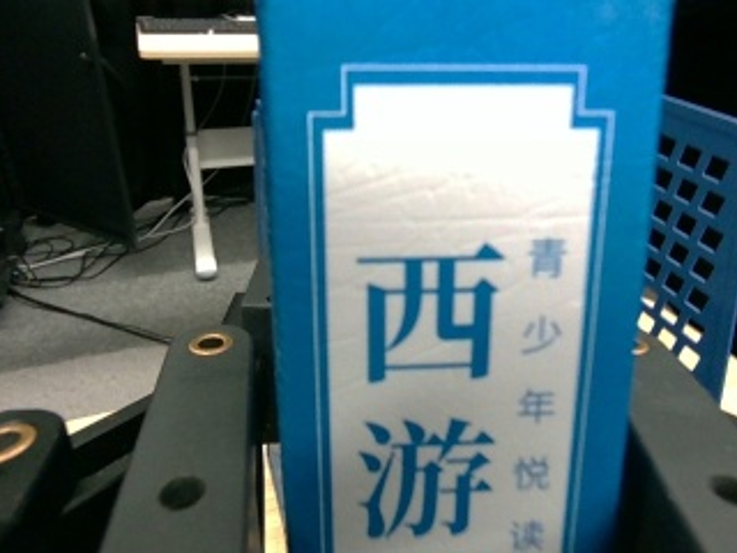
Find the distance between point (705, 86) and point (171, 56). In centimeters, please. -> Roughly 132.1 centimeters.
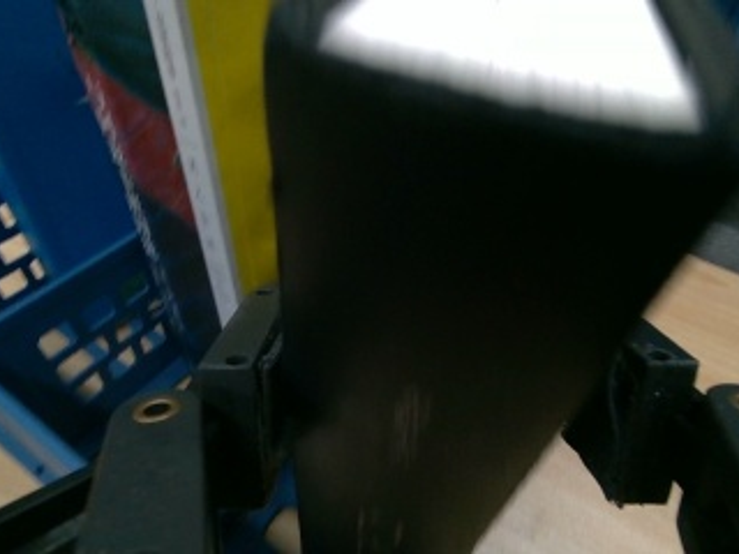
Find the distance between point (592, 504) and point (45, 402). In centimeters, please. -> Roughly 24.0 centimeters.
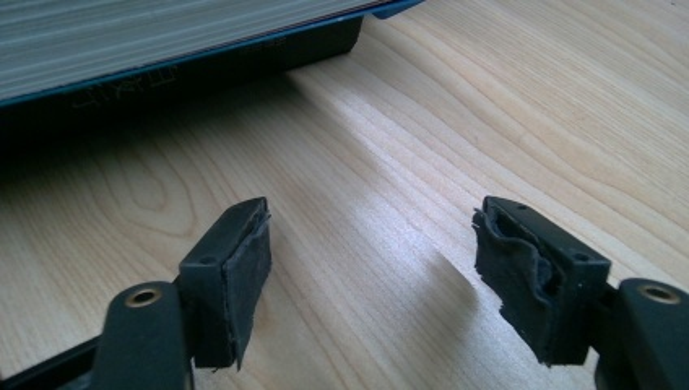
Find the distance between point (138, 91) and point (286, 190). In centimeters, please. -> Roughly 6.0 centimeters.
